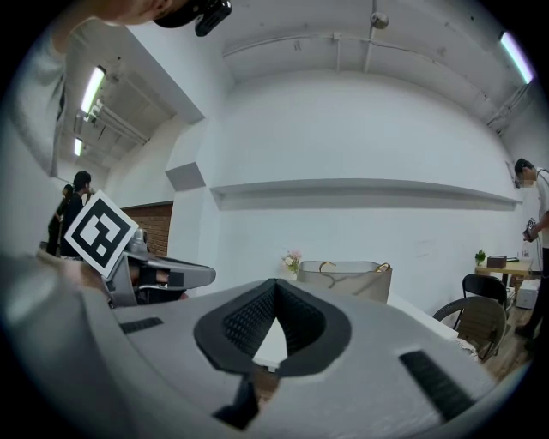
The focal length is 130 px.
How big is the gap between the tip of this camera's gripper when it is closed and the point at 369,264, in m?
0.673

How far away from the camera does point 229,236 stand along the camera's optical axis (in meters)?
0.993

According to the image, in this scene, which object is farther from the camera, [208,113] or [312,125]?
[208,113]

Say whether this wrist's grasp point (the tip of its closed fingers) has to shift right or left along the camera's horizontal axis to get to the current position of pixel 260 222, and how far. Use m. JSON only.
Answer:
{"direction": "left", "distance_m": 0.109}

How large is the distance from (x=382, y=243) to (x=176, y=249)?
1559 millimetres

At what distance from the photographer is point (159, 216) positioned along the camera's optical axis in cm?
126.5

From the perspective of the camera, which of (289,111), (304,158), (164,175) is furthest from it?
(164,175)

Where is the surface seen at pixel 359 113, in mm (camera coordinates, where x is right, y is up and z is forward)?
(713, 861, 812)

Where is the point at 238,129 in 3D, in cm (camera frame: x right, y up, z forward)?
(-34.3, 77.3, 102.6)

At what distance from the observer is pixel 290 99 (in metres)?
0.990

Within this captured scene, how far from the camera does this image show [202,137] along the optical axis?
2.820ft

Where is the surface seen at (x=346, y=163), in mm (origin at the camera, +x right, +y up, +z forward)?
(462, 339, 756)

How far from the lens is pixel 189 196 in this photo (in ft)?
3.111

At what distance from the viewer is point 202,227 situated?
0.879m

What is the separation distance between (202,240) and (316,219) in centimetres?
83.3

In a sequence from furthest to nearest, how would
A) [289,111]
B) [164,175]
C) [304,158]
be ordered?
[164,175] > [289,111] > [304,158]

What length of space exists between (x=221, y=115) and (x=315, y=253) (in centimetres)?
152.7

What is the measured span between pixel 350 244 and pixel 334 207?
0.909 feet

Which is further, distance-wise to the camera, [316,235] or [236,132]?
[236,132]

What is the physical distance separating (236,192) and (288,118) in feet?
2.505

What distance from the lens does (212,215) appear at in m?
0.986

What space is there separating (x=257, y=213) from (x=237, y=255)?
1.189 feet

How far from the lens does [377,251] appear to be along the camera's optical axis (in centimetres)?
74.2

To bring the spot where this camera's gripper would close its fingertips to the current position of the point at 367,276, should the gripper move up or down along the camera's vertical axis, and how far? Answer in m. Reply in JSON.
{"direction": "down", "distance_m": 0.167}

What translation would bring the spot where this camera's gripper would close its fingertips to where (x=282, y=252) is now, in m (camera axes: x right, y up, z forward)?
(0.055, -0.210, 0.775)

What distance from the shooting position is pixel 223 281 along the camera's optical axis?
92.8cm

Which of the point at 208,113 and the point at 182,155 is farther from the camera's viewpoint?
the point at 208,113
